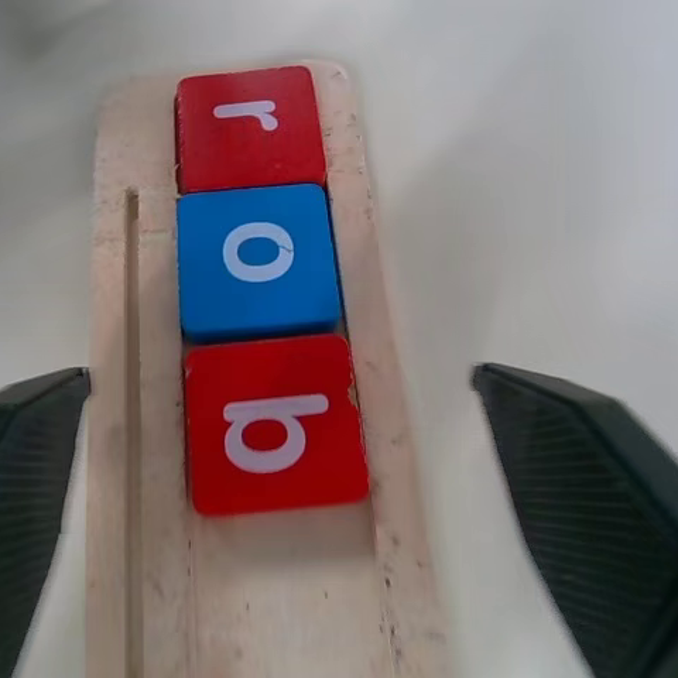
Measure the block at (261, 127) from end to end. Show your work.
Physical span ≈ 3.2 cm
Edges: (178, 133), (318, 124)
Span in pixels = sqrt((318 - 178)^2 + (133 - 124)^2) = 140 px
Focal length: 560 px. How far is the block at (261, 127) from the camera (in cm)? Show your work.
Depth = focal length * physical span / span in pixels = 560 * 3.2 / 140 = 12.8 cm
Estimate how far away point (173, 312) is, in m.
0.117
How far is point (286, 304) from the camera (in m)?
0.111
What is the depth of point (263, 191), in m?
0.120
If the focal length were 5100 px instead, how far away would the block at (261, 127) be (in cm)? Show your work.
Depth = focal length * physical span / span in pixels = 5100 * 3.2 / 140 = 116.6 cm
